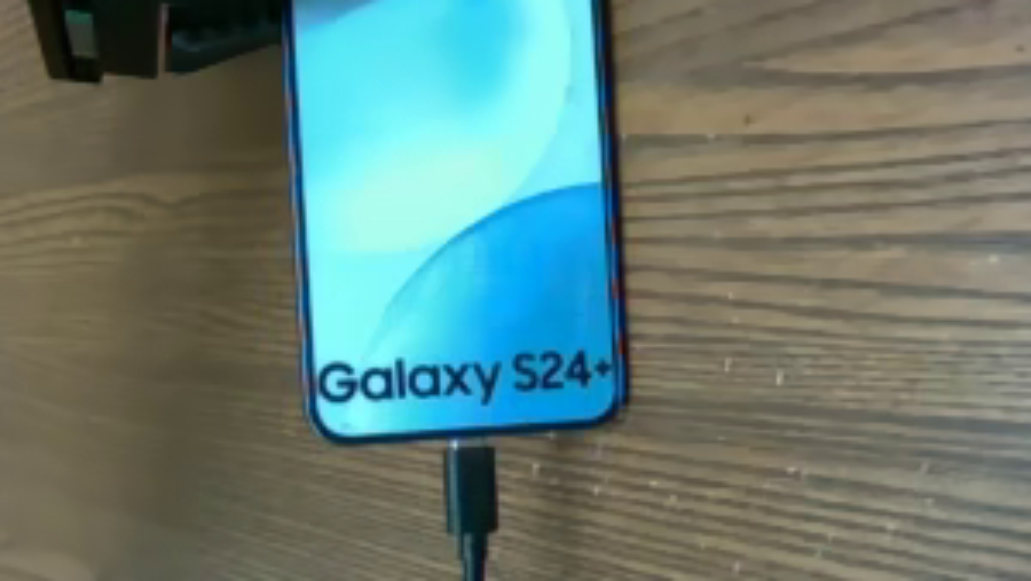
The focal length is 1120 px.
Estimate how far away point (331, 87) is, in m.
0.279
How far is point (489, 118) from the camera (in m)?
0.270
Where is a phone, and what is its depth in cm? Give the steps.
Pixel: (462, 314)
Edges: (289, 128), (608, 111)
Apparent size = √((608 − 289)² + (128 − 111)²) = 319 px
True size ≈ 8.0 cm
Distance = focal length × true size ÷ apparent size = 1120 × 8.0 ÷ 319 = 28.1 cm
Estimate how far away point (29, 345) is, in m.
0.514
